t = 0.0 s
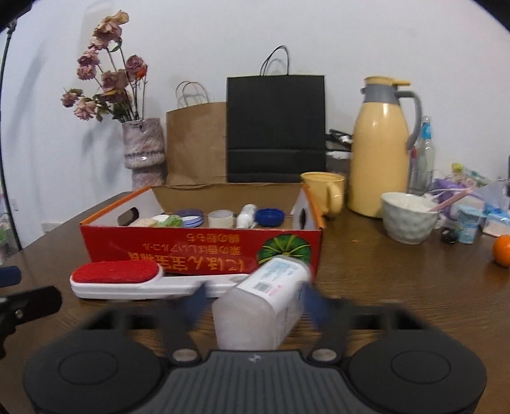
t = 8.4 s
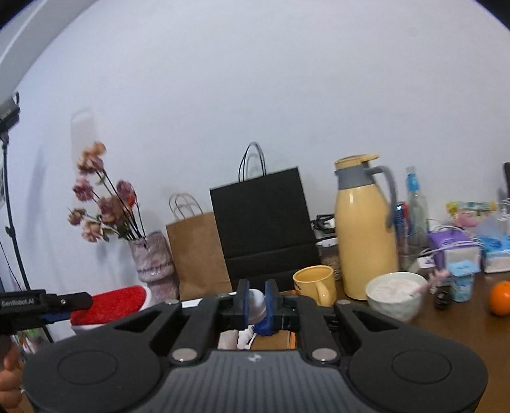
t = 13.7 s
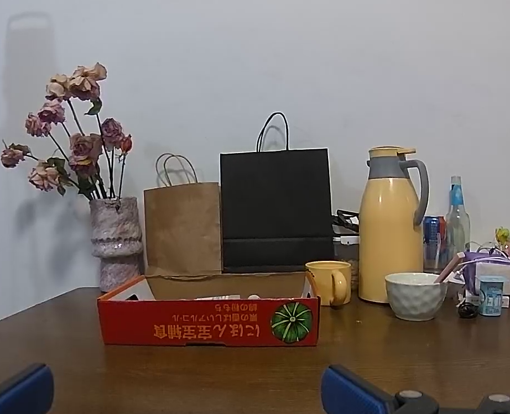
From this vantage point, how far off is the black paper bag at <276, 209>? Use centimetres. around 93.2 centimeters
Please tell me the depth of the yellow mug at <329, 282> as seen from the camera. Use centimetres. around 78.4 centimeters
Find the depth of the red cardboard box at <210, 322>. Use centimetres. around 55.9 centimeters
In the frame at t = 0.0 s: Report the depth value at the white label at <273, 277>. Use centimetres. around 17.4 centimeters
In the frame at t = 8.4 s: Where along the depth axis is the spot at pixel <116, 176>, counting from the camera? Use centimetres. around 82.7 centimeters
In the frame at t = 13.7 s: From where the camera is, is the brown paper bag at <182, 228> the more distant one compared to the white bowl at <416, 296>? yes
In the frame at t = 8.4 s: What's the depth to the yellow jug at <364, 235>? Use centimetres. around 44.4 centimeters
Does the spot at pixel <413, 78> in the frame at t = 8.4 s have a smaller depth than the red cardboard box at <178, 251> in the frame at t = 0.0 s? no
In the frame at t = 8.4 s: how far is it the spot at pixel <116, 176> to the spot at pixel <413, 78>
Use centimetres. around 114.5 centimeters
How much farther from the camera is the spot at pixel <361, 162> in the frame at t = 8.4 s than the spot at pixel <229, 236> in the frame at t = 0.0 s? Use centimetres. 20.8 centimeters
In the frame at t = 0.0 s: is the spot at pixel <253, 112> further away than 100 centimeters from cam no
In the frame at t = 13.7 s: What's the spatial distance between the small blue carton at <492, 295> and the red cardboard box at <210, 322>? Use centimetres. around 50.8 centimeters
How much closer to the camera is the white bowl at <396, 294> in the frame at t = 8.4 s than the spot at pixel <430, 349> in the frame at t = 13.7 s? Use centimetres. 16.5 centimeters
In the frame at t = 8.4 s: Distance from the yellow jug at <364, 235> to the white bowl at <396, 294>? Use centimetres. around 14.0 centimeters
